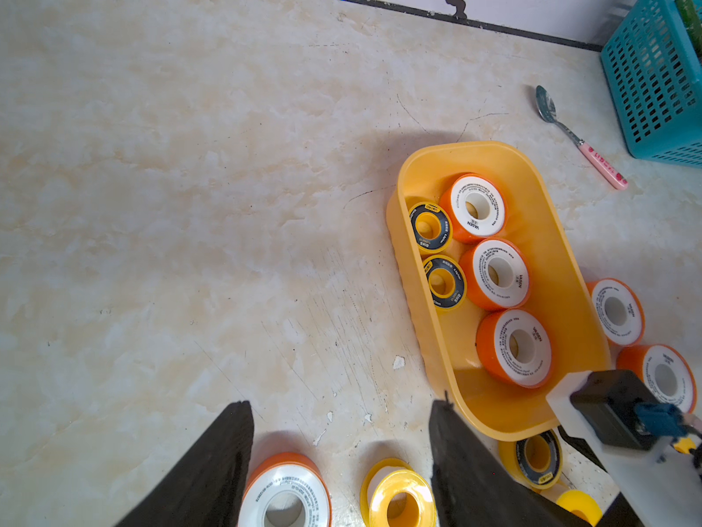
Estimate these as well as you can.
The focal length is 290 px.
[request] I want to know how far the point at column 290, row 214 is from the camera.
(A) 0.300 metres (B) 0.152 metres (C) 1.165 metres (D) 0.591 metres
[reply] A
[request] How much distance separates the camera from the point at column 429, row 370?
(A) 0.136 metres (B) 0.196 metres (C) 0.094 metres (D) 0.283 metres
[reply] D
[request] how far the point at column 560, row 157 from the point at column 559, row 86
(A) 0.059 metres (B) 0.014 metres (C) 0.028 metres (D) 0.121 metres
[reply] D
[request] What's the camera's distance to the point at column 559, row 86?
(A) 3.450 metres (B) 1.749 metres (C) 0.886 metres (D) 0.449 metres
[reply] D
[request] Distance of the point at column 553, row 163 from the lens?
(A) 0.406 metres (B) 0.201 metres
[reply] A
